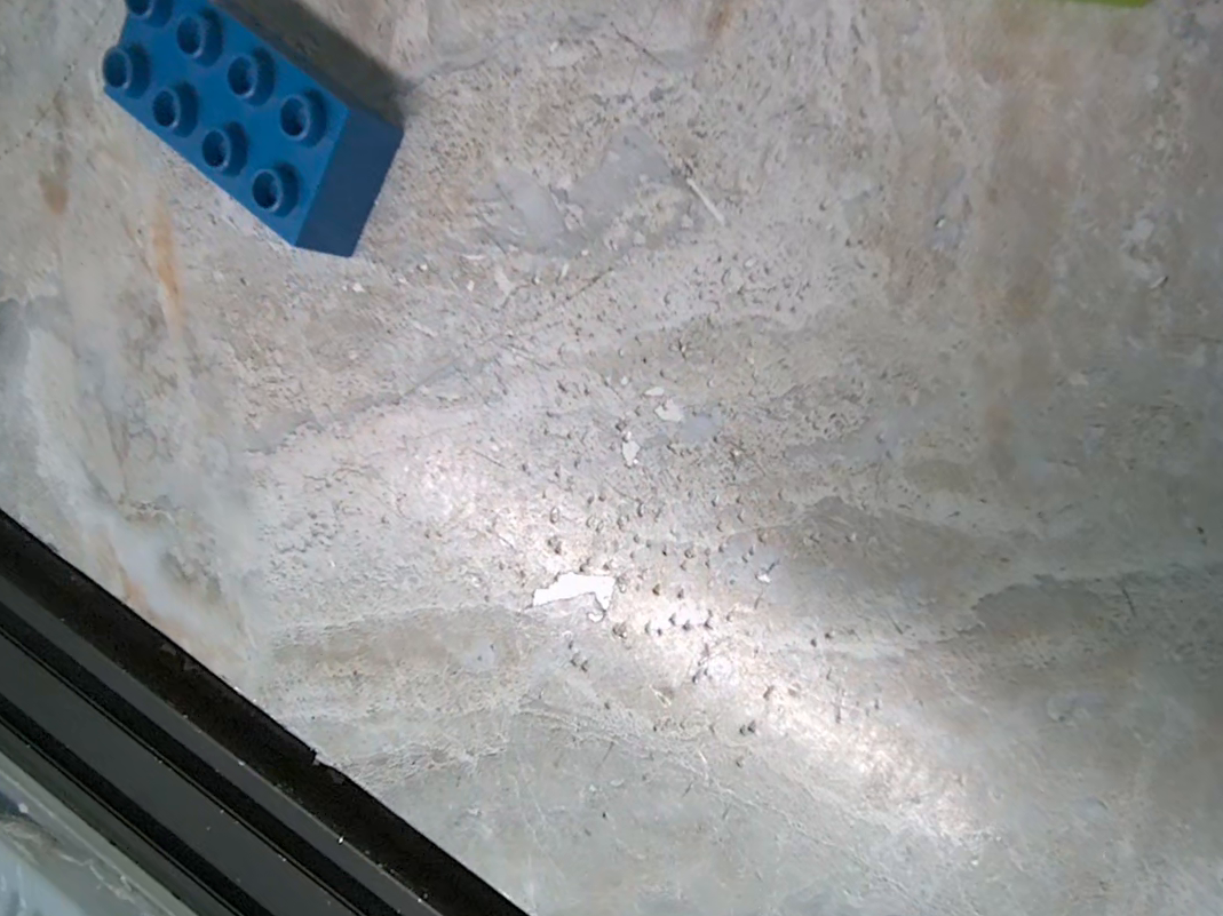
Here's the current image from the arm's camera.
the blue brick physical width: 3.1 cm.
